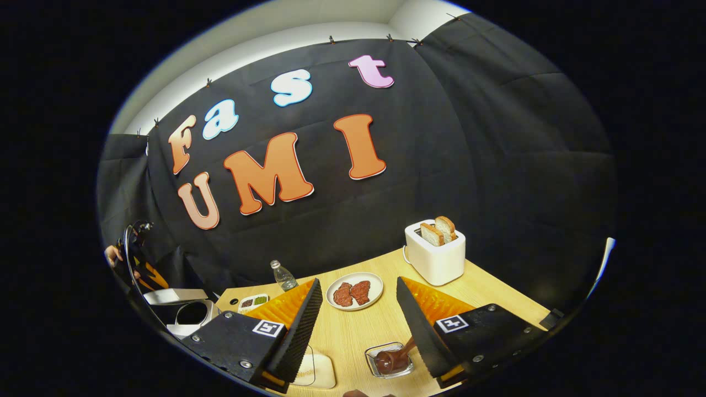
Operator: Check if the two-part dish at (252, 301) is closer to camera than the white toaster at (436, 259). Return a boolean.
Robot: false
Operator: Find the distance between the spot at pixel (376, 245) and the camera. [meters] Leave out the unit.
Robot: 0.80
Operator: What is the distance between the spot at pixel (420, 232) and the two-part dish at (252, 301), measured point to point in meters? Leave out the unit.
Robot: 0.76
Operator: Distance of the spot at pixel (267, 152) relative to the white toaster at (436, 259) in meters? Leave out the unit.
Robot: 0.75
Operator: What's the depth of the spot at pixel (480, 180) in this frame in meters? Leave out the unit.
Robot: 0.76
